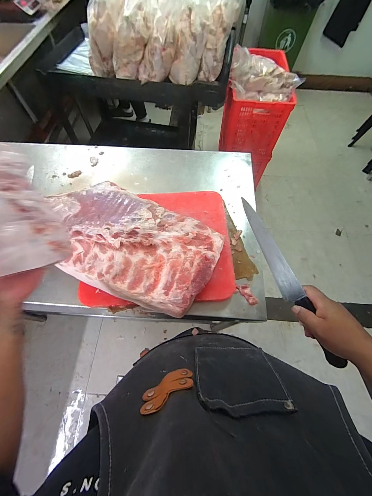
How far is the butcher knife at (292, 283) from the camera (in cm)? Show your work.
Edge pixels: (241, 198), (344, 367)
Actual size across the view ≈ 41.0 cm
Size in pixels = √((344 - 241)² + (367 - 198)²) = 198 px
Focal length ≈ 200 px
Depth = focal length · actual size / size in pixels = 200 · 41.0 / 198 = 41.4 cm
